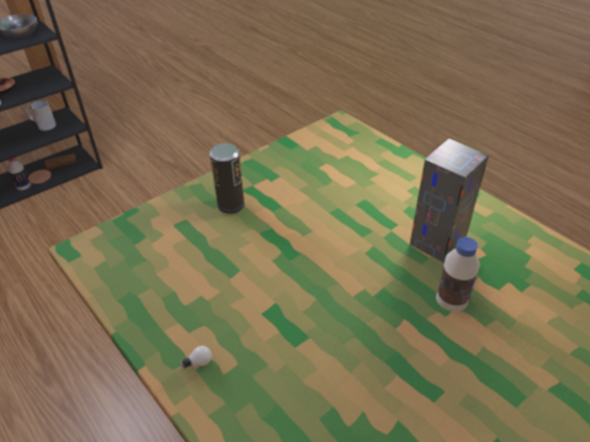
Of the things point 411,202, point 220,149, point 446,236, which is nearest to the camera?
point 446,236

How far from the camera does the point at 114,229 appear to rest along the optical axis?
102.8 cm

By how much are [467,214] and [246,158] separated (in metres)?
0.50

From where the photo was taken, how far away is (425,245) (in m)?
0.96

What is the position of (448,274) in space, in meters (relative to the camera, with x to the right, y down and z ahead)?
(0.235, 0.082, 0.829)

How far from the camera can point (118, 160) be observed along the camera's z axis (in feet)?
8.88

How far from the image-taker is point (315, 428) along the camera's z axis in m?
0.73

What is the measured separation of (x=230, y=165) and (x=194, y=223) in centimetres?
14.3

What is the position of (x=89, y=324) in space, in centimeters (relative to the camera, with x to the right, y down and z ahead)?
(-73.8, 37.2, 196.1)

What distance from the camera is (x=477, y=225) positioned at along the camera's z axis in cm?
102.0

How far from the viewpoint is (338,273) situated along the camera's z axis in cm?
93.6

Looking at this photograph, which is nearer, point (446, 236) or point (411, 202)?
point (446, 236)

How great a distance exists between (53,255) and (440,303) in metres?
0.68

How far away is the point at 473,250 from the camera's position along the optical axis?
2.600 feet

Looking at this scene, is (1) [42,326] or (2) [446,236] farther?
(1) [42,326]

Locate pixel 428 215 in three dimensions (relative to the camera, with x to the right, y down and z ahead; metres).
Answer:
(0.226, -0.009, 0.915)

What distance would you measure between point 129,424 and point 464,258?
1.29 meters

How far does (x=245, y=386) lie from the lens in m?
0.78

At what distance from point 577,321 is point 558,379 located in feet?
0.41

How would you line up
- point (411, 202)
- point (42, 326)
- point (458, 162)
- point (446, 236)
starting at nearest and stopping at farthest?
point (458, 162) → point (446, 236) → point (411, 202) → point (42, 326)

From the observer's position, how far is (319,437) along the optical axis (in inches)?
28.28

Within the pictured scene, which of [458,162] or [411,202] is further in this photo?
[411,202]

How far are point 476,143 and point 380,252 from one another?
2.01 meters
